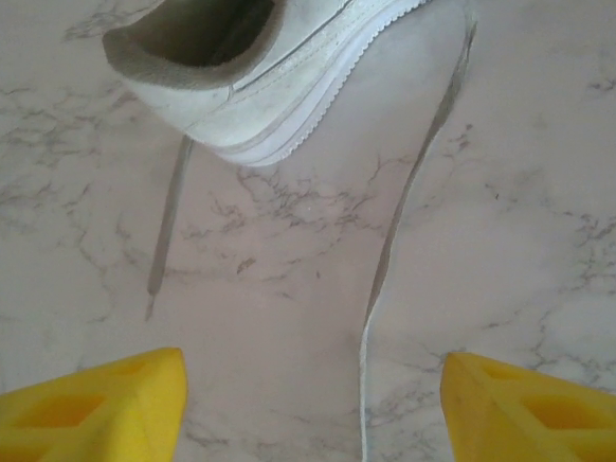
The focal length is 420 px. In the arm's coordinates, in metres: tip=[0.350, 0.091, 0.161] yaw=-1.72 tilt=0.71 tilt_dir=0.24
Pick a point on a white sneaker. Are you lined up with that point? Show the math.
White sneaker: at (242, 59)
Where the gripper would land if lowered straight down: (397, 331)
Offset right in the picture ~ -0.053 m
Offset up in the picture ~ 0.122 m
Picture right, in the arm's axes = (cos(yaw), sin(yaw)) = (cos(-1.72), sin(-1.72)) = (-0.149, -0.989)
Picture up, in the arm's axes = (-sin(yaw), cos(yaw)) = (0.989, -0.149)
Move = offset right * picture right + offset up * picture up = -0.053 * (-0.149, -0.989) + 0.122 * (0.989, -0.149) = (0.129, 0.034) m
New position = tip + move = (0.350, 0.091) + (0.129, 0.034) = (0.479, 0.125) m
Distance to move = sqrt(0.129**2 + 0.034**2) = 0.133 m
Lined up (within 0.02 m)? 0.133 >= 0.02, so no
